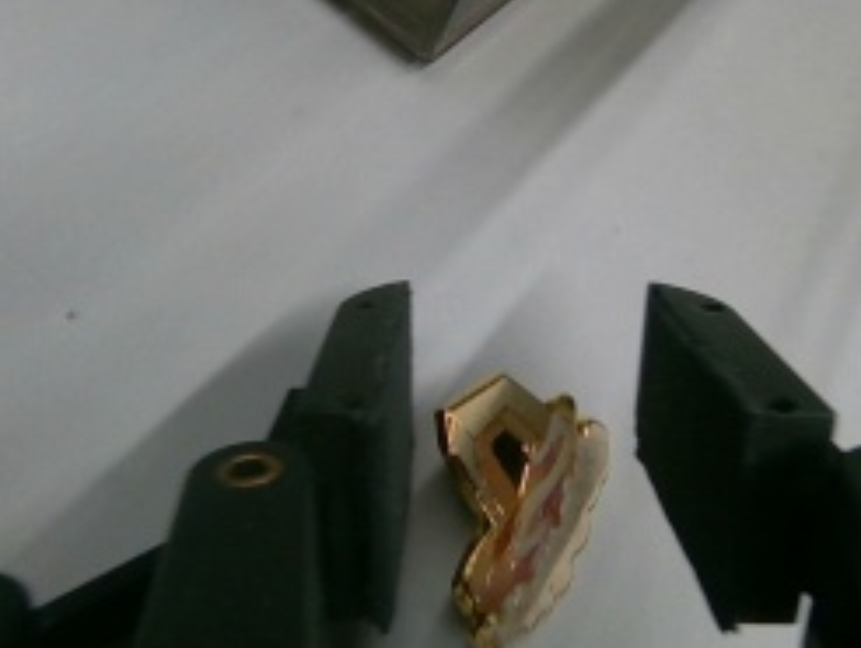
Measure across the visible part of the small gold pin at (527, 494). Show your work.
Real size ~ 3.3 cm
Opposite edges: (518, 388), (539, 619)
Apparent size = sqrt((539 - 518)**2 + (619 - 388)**2) = 232 px
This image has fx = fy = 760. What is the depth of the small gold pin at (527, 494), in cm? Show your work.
Depth = focal length * real size / apparent size = 760 * 3.3 / 232 = 10.8 cm
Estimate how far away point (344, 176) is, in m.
0.13
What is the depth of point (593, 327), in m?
0.14
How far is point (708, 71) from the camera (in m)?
0.19
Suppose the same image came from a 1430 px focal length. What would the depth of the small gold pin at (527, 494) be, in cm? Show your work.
Depth = focal length * real size / apparent size = 1430 * 3.3 / 232 = 20.3 cm
